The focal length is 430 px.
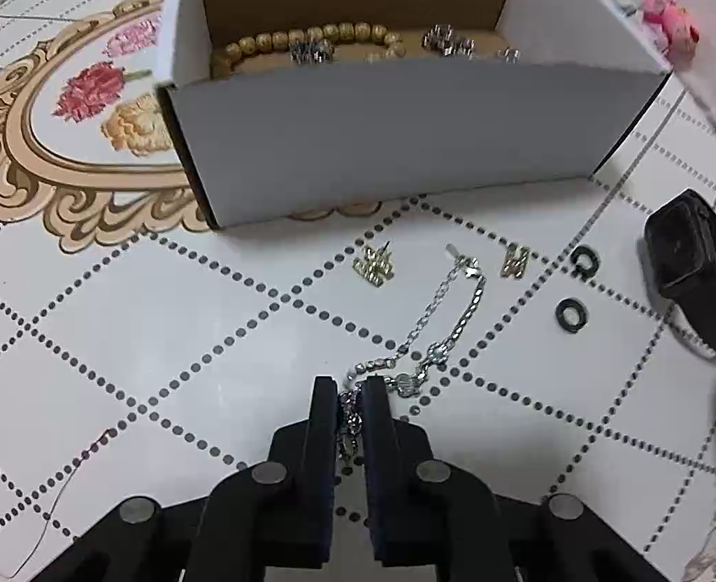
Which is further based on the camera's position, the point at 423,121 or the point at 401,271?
the point at 401,271

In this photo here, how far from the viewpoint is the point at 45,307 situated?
13.6cm

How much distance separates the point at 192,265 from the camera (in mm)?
148

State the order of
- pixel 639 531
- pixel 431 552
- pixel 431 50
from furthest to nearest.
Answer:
1. pixel 431 50
2. pixel 639 531
3. pixel 431 552

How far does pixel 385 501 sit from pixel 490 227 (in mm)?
124

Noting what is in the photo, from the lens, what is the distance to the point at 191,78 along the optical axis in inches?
4.66

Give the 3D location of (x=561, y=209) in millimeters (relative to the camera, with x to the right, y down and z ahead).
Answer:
(90, -35, 172)

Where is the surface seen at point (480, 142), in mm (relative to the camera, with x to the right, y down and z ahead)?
(44, -52, 141)

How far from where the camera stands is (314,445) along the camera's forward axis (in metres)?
0.083

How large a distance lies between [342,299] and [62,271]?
4.45 inches

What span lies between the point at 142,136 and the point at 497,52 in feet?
0.637

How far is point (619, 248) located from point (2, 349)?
0.875ft

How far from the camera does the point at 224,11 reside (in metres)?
0.172

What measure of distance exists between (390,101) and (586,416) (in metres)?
0.129

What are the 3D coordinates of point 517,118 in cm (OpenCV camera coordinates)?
(5.5, -5.8, 13.1)

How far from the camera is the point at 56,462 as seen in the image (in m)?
0.116

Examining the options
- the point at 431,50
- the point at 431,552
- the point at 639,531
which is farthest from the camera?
the point at 431,50

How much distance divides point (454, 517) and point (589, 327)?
4.77 inches

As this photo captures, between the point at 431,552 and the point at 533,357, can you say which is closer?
the point at 431,552

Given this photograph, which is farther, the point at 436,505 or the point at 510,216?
the point at 510,216

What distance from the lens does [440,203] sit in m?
0.167

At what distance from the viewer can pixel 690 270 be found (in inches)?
5.27

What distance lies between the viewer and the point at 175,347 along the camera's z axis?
136 mm
